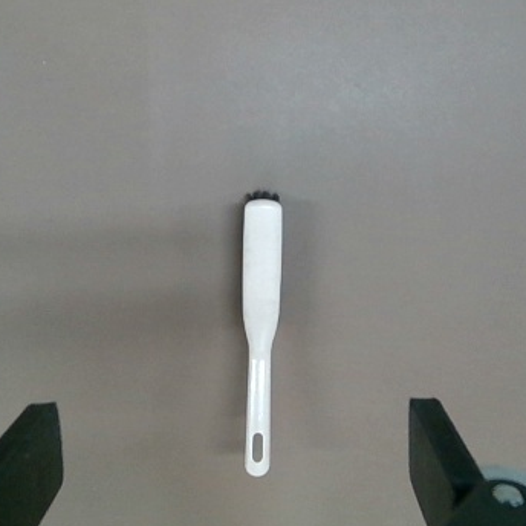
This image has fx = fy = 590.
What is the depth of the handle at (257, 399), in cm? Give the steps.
Real size ~ 11.5 cm
Edges: (257, 357), (257, 476)
Size in pixels = 476 - 357 = 119 px
Depth = focal length * real size / size in pixels = 590 * 11.5 / 119 = 57.0 cm
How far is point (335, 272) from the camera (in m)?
0.66
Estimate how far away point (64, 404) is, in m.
0.66
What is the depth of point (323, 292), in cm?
65.7
